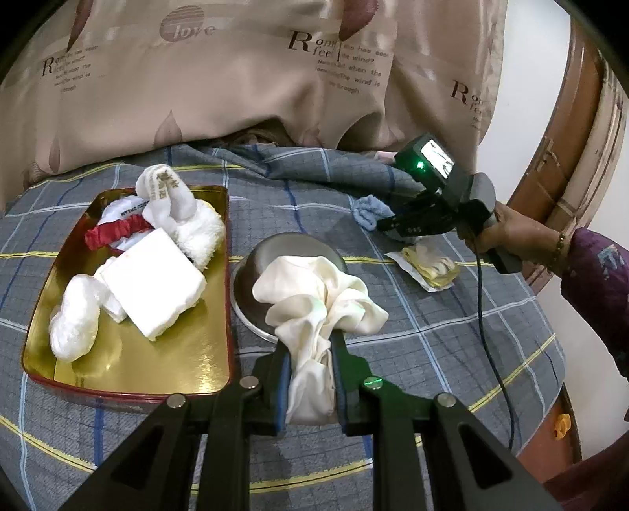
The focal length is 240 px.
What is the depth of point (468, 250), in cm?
42.9
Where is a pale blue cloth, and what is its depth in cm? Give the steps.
Pixel: (369, 214)
Endpoints: (360, 197), (378, 221)
Apparent span = sqrt((378 - 360)^2 + (221 - 197)^2) = 30 px
Physical span: about 4.6 cm
Distance from the camera = focal length * physical span / apparent span = 240 * 4.6 / 30 = 36.8 cm
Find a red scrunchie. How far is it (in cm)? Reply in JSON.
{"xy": [117, 232], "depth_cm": 18.3}
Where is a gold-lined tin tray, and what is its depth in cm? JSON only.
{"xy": [157, 365], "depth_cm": 15.3}
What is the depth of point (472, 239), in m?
0.25
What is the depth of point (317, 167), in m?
0.36
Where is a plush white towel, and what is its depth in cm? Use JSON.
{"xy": [200, 239], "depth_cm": 20.8}
